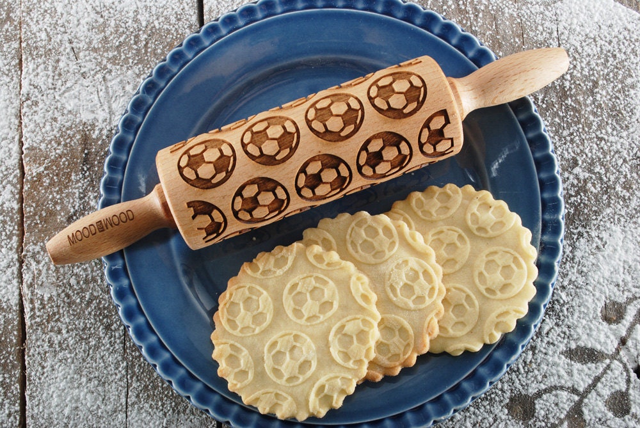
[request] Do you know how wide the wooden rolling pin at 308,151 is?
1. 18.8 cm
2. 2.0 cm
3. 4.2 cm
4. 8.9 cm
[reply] 3.
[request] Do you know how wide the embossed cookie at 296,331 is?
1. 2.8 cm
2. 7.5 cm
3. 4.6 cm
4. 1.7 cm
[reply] 2.
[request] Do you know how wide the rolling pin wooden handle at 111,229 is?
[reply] 1.8 cm
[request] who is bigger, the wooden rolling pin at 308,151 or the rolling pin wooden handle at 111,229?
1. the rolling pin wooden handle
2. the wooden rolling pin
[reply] 2.
